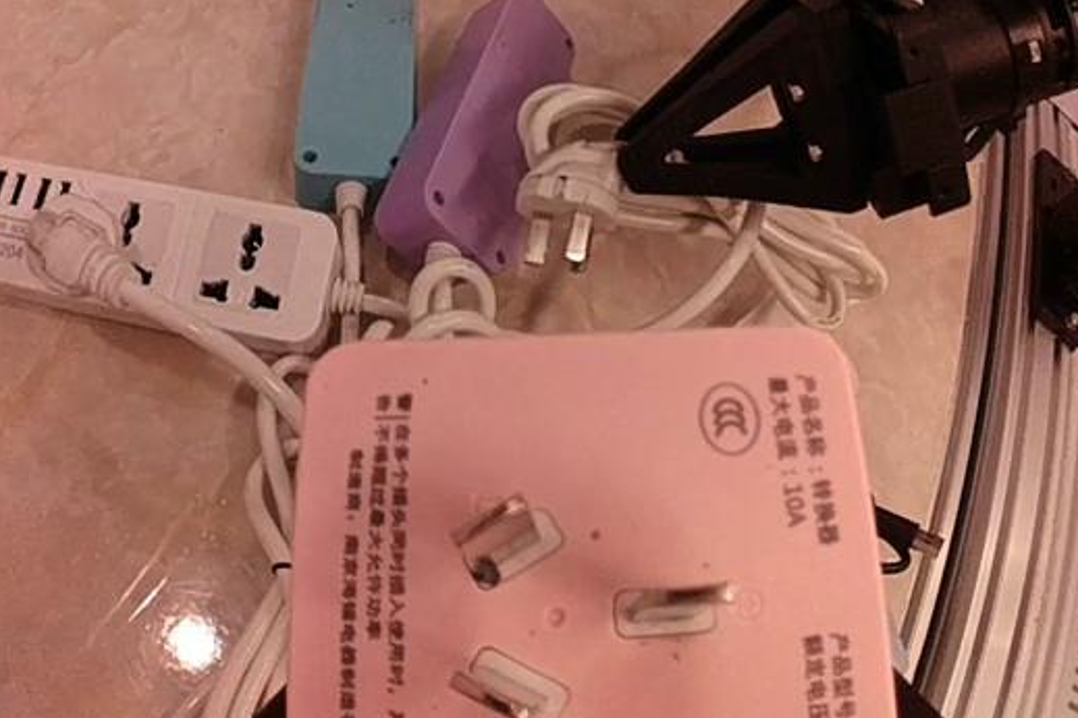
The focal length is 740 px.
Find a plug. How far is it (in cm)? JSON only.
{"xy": [574, 189], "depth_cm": 23.5}
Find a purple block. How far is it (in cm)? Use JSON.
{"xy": [460, 171], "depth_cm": 27.7}
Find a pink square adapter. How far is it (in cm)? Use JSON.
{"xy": [588, 553], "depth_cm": 6.5}
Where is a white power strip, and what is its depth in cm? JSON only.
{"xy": [252, 264], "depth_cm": 24.5}
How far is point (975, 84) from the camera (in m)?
0.201
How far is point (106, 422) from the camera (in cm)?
23.4
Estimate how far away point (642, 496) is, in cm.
6.7
